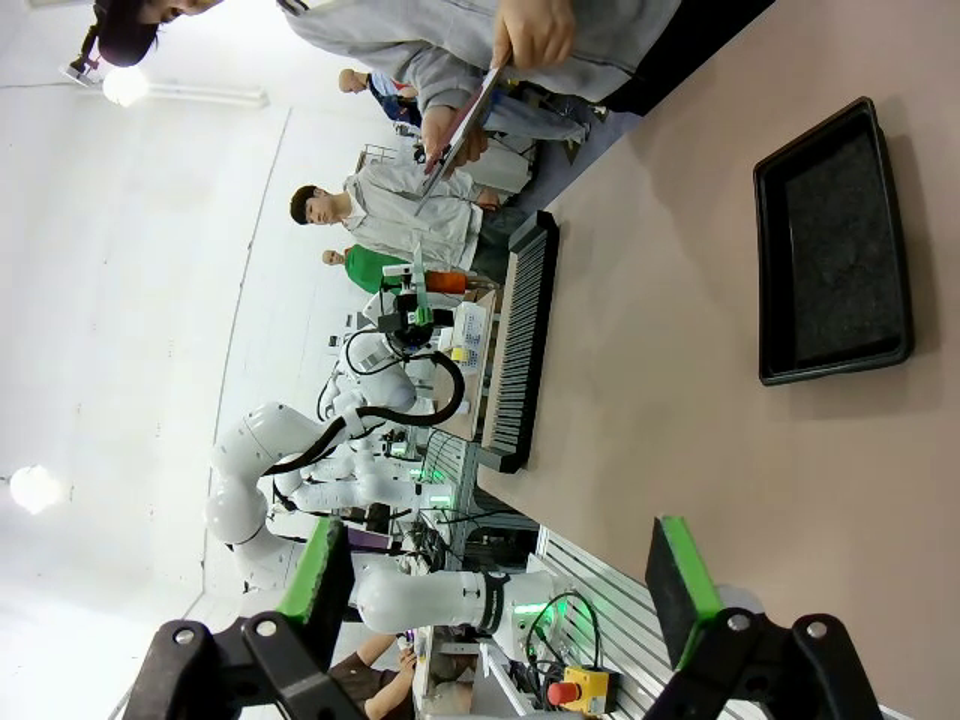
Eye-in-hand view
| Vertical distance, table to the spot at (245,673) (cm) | 32.8 |
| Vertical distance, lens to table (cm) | 31.3 |
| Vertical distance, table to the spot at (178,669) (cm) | 34.0 |
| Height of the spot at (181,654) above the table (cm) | 34.0 |
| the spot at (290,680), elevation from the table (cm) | 31.8 |
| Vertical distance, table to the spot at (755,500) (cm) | 0.0 |
